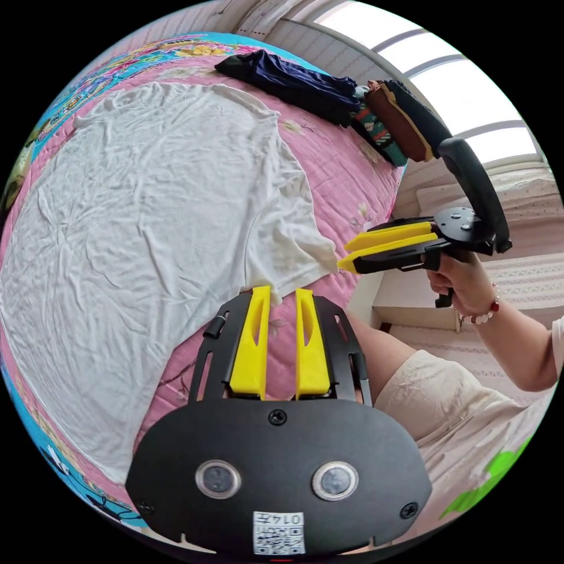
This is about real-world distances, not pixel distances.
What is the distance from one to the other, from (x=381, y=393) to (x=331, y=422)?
0.28 meters

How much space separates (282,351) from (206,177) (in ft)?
0.69

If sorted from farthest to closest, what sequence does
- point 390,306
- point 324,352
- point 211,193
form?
point 390,306 > point 211,193 > point 324,352

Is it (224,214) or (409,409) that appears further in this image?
(409,409)

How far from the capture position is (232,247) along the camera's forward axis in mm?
156

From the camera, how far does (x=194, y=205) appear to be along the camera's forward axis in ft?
0.46

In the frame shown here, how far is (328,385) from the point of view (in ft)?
0.20

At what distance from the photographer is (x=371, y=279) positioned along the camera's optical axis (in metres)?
1.01

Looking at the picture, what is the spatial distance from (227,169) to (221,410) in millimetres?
215

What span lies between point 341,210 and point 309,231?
0.08m

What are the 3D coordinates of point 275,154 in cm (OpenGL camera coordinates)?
(-1.2, 18.0, -18.1)

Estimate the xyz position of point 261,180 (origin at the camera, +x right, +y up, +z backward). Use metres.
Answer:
(-0.027, 0.127, -0.171)

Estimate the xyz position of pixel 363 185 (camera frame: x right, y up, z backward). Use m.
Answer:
(0.159, 0.205, -0.272)

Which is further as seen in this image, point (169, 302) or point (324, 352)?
point (169, 302)

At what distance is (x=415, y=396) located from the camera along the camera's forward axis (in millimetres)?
181

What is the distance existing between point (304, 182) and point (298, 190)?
0.02 meters

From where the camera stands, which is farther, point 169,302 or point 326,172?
point 326,172

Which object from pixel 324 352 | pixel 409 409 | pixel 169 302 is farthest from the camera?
pixel 409 409

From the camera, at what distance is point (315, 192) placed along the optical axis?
21.3 cm

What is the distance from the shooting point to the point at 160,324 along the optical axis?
11.9 centimetres

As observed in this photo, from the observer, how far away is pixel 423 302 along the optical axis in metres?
0.71

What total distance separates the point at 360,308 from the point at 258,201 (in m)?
0.96

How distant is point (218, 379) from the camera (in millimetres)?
61
